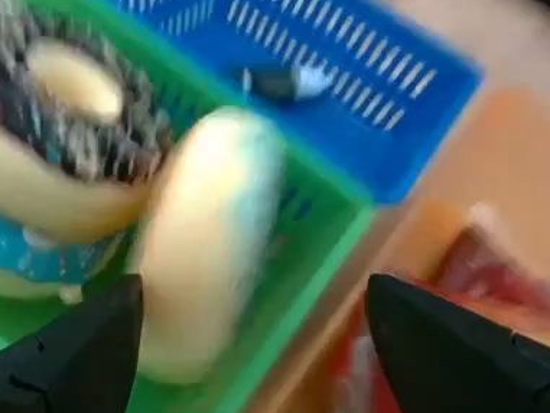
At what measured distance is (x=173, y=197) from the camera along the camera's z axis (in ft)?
0.352

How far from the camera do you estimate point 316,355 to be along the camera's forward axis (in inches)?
6.93

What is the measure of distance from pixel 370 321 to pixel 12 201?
0.294 ft

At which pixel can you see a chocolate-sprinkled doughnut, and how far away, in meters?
(42, 110), 0.110 meters

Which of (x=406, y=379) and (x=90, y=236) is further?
(x=90, y=236)

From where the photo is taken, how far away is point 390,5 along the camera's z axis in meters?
0.361

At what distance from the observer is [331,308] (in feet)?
0.633

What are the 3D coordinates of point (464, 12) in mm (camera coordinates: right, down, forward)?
(148, -154, 391)

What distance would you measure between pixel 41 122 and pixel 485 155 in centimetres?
23.5

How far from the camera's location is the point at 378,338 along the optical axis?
4.17 inches

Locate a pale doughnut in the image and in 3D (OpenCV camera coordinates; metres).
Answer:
(201, 240), at (-0.017, 0.008, 0.105)

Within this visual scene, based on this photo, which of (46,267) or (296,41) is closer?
(46,267)

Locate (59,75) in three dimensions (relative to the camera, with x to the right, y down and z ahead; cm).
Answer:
(-6.4, -3.9, 13.3)

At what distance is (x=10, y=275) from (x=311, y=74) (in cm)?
18.2

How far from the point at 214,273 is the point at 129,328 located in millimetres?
25

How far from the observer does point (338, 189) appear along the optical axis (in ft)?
0.518

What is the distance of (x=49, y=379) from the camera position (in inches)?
2.27

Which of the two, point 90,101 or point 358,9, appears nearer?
point 90,101

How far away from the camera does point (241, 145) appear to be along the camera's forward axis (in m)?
0.116
